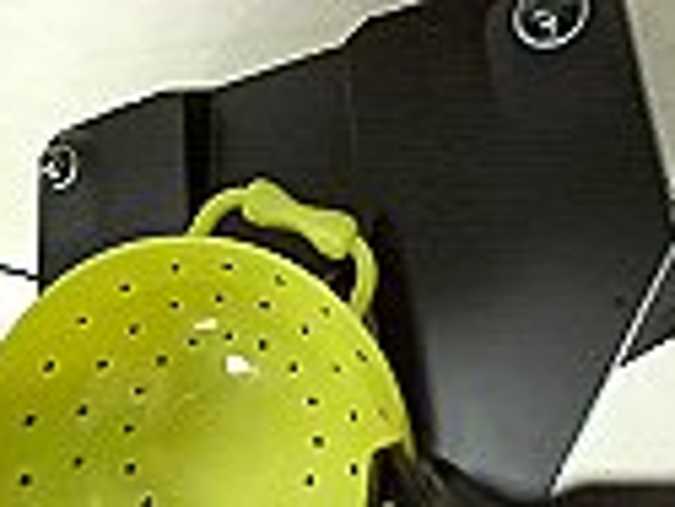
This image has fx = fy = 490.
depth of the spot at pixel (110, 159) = 55.6 cm
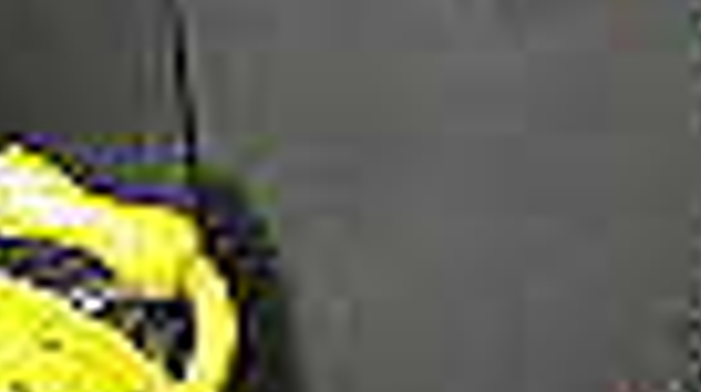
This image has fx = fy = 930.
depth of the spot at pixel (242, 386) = 39.9 cm
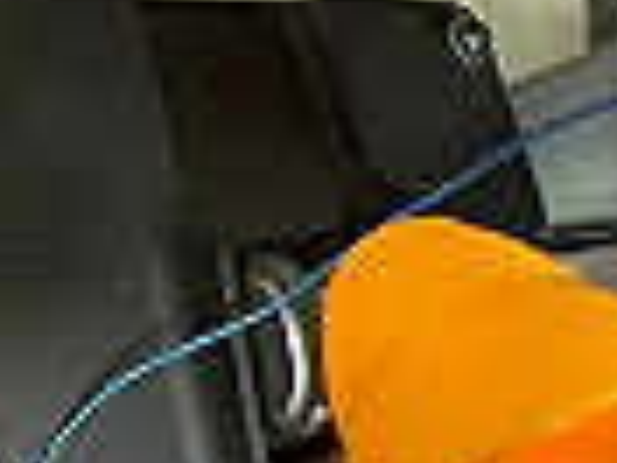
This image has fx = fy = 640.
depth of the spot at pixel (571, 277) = 14.3 cm
